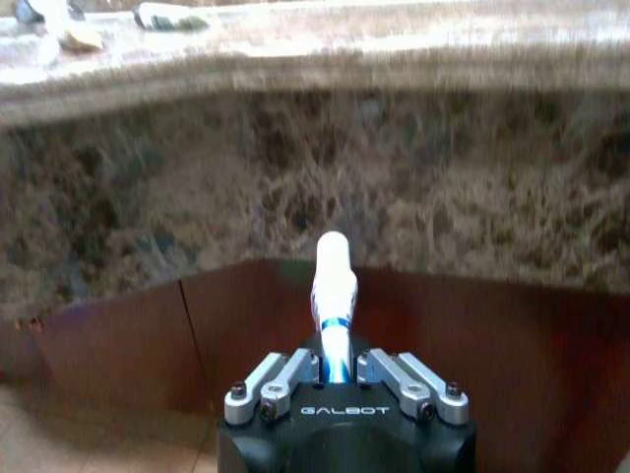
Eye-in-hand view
Input: Find the distance between the spot at (101, 129) and the camera. (in cm)
Output: Roughly 33 centimeters from the viewpoint.
Input: Give me the range from the camera to the spot at (68, 36). (in cm)
Output: That's 32 centimeters.
Input: Find the distance between the spot at (157, 125) and the camera. (in cm)
Output: 34 centimeters.
Input: Find the distance between the spot at (101, 129) and the spot at (157, 125). (in cm)
Output: It comes to 5 centimeters.
